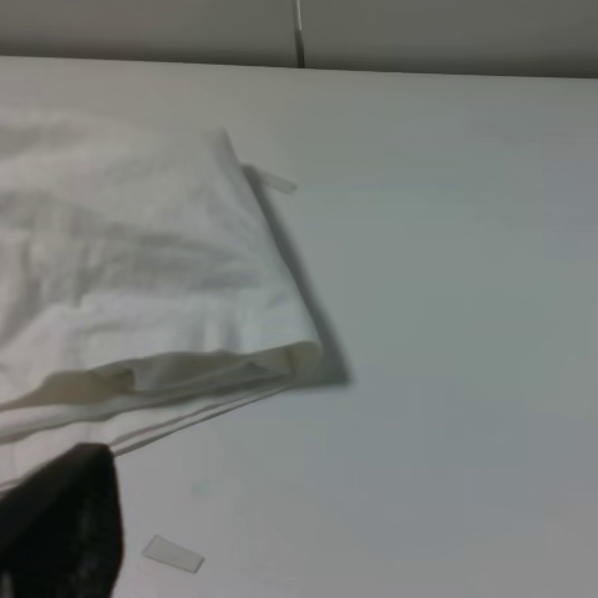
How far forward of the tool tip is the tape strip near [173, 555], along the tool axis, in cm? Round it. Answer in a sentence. The approach depth from the fingertips to the tape strip near [173, 555] is about 17 cm.
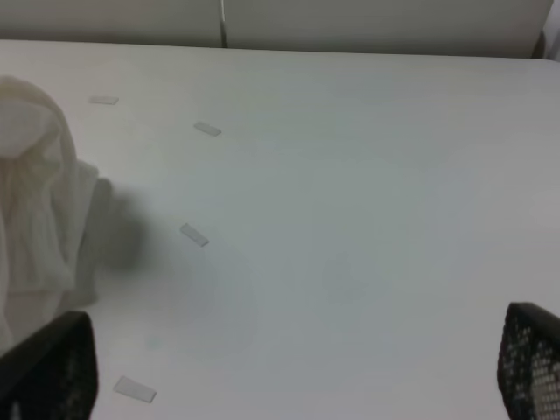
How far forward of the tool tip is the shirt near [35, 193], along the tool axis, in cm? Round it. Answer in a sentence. The approach depth from the fingertips to the shirt near [35, 193] is about 21 cm.
